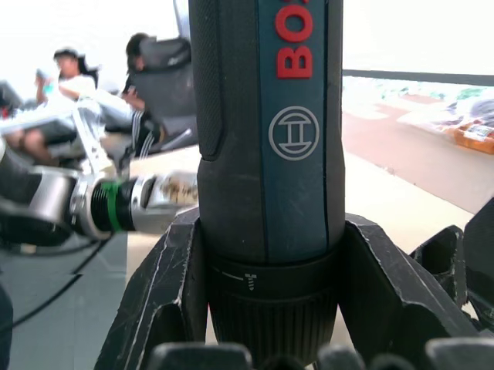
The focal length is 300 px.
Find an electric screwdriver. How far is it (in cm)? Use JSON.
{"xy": [266, 55], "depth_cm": 6.0}
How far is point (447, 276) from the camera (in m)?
0.119
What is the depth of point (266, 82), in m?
0.061
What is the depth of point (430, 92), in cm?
87.5
